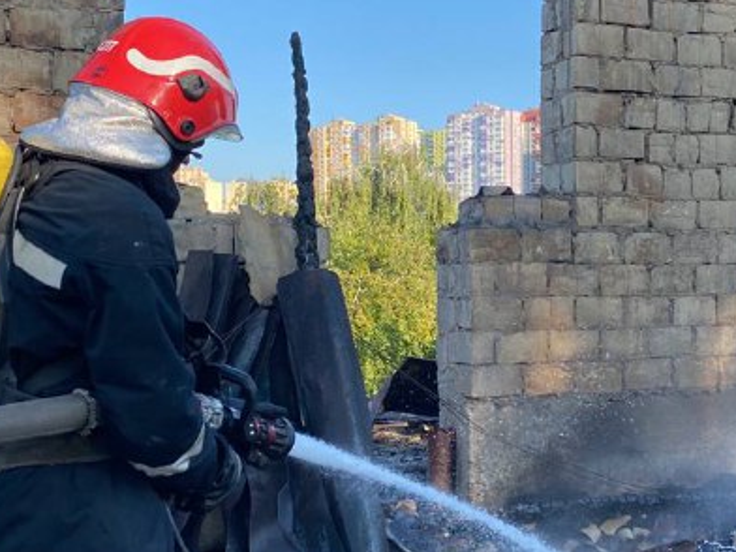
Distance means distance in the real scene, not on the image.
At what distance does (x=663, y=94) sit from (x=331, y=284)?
9.05 ft

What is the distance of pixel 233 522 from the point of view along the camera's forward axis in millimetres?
4453

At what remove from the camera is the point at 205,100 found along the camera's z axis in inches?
105

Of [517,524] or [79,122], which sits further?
[517,524]

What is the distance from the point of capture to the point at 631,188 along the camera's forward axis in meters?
6.29

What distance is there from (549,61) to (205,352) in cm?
431

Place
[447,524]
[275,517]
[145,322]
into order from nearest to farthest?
[145,322] → [275,517] → [447,524]

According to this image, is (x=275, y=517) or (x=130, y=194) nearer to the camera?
(x=130, y=194)

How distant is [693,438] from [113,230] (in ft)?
16.9

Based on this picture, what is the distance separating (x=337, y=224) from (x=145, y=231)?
30506 millimetres

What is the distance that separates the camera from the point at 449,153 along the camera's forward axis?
67.4 meters

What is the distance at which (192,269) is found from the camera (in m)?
4.93

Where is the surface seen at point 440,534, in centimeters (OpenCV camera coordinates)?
(42, 151, 572)

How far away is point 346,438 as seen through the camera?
15.7ft

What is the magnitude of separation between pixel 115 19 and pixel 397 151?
119ft

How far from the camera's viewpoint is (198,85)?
263 centimetres

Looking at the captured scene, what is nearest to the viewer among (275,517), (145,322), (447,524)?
(145,322)

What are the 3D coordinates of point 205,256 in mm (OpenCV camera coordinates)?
(-785, -92, 4944)

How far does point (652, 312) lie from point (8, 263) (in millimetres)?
4841

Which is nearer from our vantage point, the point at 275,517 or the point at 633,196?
the point at 275,517

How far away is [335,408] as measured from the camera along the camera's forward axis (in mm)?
4836

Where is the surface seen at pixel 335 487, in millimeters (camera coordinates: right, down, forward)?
(-153, 1004, 4697)

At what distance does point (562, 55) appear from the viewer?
20.7ft
